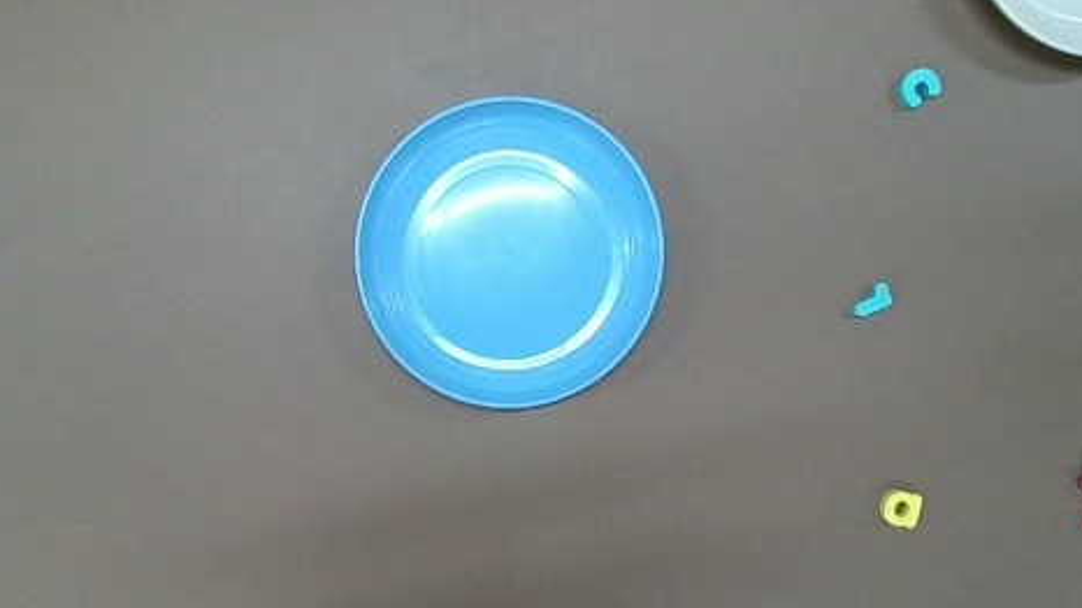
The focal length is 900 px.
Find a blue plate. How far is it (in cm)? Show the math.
Position in the image: (507, 233)
Endpoints: (509, 98), (509, 407)
Size in the image = 407 − 98 = 309 px
Actual size ≈ 19.8 cm
Depth = focal length × actual size ÷ size in the image = 900 × 19.8 ÷ 309 = 57.7 cm
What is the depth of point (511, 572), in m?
0.63
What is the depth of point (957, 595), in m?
0.63
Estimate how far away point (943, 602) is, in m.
0.64
